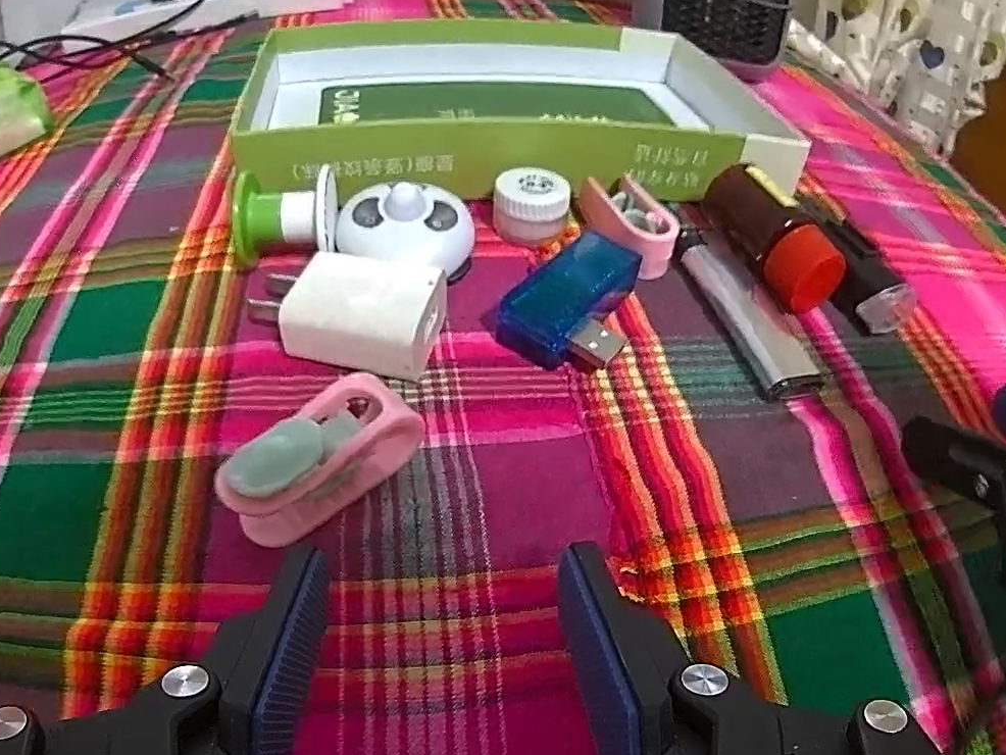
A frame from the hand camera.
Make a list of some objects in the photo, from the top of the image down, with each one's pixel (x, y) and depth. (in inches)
1. green cardboard box: [454, 105], 11.5 in
2. white round cap: [525, 195], 8.1 in
3. pink nail clipper: [630, 217], 8.4 in
4. white round plastic device: [403, 221], 7.6 in
5. green and white spool: [259, 221], 7.4 in
6. brown bottle: [787, 249], 7.4 in
7. blue usb card reader: [551, 317], 6.8 in
8. white power adapter: [385, 318], 6.3 in
9. pink nail clipper: [353, 436], 5.3 in

